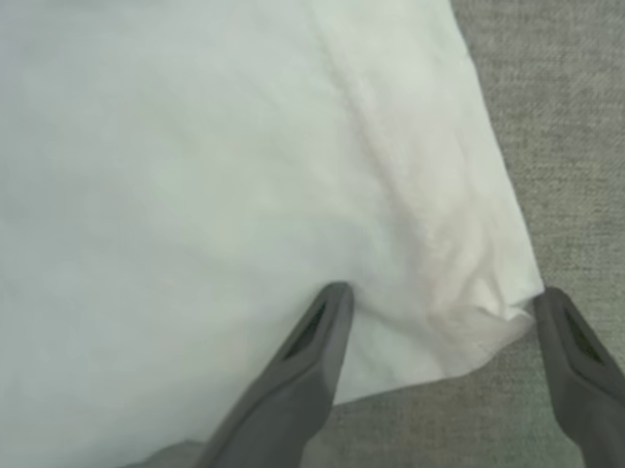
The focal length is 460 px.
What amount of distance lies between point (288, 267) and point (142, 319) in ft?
0.101

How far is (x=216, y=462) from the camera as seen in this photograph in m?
0.066

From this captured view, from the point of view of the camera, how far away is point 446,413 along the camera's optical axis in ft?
0.314

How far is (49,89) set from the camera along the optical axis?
100mm

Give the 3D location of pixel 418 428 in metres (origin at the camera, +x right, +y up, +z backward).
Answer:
(0.022, -0.042, -0.096)

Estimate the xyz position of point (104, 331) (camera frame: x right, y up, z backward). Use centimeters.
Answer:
(-4.1, -2.0, -10.3)

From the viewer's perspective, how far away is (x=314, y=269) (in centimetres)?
9.7

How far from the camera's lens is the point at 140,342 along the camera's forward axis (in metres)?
0.102

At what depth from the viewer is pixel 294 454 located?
77 mm

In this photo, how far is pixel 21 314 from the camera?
0.106 m

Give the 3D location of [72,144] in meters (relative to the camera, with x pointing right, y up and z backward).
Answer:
(-0.045, 0.017, -0.101)

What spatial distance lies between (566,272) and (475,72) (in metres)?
0.045

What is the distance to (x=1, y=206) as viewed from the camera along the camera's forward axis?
0.344ft

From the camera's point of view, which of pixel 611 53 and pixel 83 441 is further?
pixel 83 441

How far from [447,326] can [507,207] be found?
28mm

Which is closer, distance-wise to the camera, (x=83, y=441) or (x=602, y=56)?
(x=602, y=56)

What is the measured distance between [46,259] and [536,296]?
0.100m

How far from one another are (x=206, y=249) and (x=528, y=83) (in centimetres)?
7.2

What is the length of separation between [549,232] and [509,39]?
0.039m

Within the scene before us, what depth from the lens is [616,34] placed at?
82 mm
